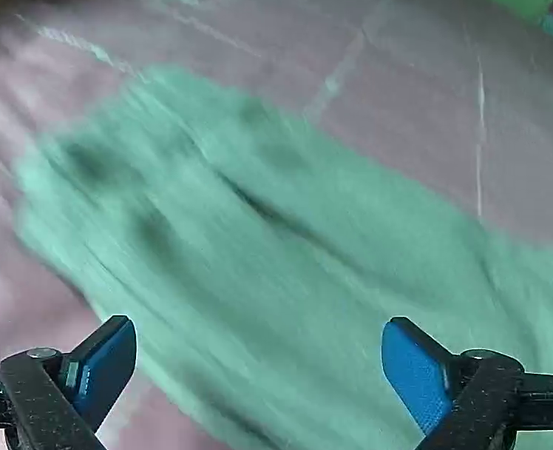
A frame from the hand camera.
line length the spot at 543,297 to the spot at 332,106 (cm): 21.8
farther item, the spot at 77,323 vs the spot at 336,299: spot at 336,299
the spot at 543,297 depth (from camera) (cm): 30.6
which farther the spot at 70,209 or the spot at 449,180: spot at 449,180
range the spot at 77,323 to the spot at 336,299 (cm): 10.7
camera range to the spot at 216,38 (cm): 44.2
distance camera to the spot at 332,106 (cm): 42.8
the spot at 70,209 to the spot at 449,180 dist (cm): 30.6
